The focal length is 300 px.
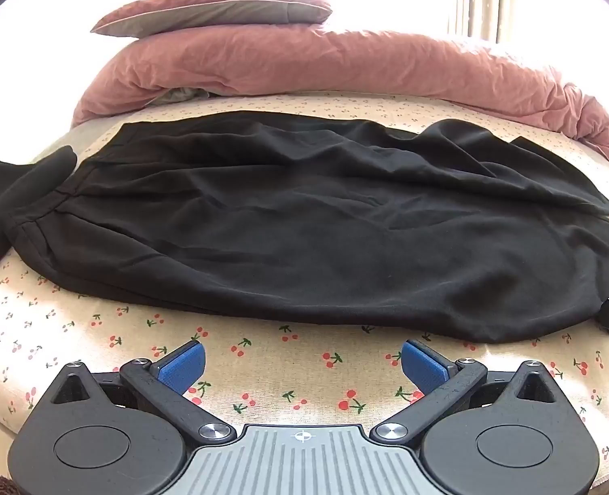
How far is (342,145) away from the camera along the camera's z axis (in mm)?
331

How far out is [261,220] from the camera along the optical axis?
0.893 feet

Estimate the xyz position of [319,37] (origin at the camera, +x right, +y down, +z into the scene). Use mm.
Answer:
(32, -469, 553)

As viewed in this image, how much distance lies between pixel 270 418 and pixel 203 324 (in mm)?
82

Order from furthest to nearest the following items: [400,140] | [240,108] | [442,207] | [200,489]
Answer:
[240,108] > [400,140] > [442,207] > [200,489]

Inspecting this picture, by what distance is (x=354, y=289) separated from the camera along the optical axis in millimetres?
217

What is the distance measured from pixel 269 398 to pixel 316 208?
17.5 cm

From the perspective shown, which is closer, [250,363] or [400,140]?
[250,363]

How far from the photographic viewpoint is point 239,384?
0.544ft

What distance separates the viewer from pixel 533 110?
0.594 metres

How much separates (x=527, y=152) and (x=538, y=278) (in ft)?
0.902

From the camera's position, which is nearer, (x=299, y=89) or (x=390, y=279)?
(x=390, y=279)

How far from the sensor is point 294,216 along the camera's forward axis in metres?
0.274

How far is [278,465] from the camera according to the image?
0.154ft

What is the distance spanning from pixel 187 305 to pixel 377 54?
0.630 m

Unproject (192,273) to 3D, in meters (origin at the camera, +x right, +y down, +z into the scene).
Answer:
(-0.086, 0.019, 0.219)

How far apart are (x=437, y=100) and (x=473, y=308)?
64.9 cm

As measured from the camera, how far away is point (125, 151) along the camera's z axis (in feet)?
1.284

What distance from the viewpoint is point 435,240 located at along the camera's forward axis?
249mm

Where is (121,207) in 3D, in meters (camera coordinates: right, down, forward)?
(-0.207, -0.049, 0.297)

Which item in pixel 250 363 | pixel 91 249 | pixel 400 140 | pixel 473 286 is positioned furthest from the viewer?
pixel 400 140

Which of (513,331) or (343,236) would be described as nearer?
(513,331)

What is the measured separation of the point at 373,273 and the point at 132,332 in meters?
0.187
